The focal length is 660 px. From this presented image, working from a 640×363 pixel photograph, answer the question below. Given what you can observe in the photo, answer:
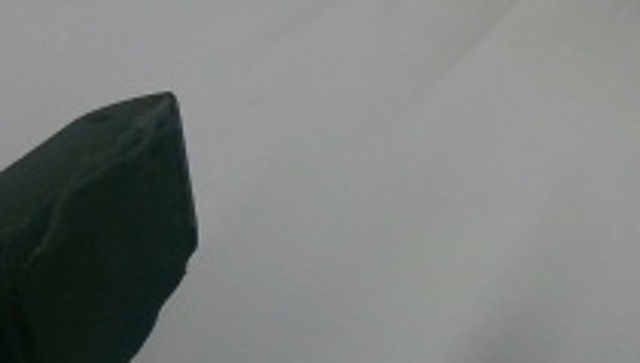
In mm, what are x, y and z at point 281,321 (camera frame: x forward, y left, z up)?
(185, 9, -38)

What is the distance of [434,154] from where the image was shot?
0.221m

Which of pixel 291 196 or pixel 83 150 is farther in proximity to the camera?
pixel 291 196

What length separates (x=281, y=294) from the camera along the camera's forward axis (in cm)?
19.0

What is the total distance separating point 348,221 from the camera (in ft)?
0.672

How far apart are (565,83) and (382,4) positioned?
0.081m

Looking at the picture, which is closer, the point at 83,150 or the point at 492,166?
the point at 83,150

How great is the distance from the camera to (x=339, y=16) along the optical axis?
0.263m

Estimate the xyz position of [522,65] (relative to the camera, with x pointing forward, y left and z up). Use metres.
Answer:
(0.247, -0.079, 0.045)

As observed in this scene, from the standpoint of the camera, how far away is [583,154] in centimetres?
22.1

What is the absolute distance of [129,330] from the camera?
0.268 feet

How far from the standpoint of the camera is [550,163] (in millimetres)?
218

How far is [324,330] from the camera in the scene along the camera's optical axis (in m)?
0.183

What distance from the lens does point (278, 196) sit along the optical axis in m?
0.210

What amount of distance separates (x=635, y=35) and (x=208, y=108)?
175 mm

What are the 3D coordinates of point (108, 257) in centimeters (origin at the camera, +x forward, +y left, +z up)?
(7.8, 2.3, -0.8)

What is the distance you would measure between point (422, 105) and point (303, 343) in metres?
0.096

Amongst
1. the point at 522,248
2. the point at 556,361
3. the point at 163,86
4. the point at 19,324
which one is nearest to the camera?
the point at 19,324

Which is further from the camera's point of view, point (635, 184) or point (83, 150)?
point (635, 184)

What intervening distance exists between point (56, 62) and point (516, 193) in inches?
6.40

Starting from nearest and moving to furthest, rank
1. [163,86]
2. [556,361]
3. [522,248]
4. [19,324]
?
[19,324] → [556,361] → [522,248] → [163,86]

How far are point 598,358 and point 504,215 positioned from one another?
52mm

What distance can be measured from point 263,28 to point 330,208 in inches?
3.41
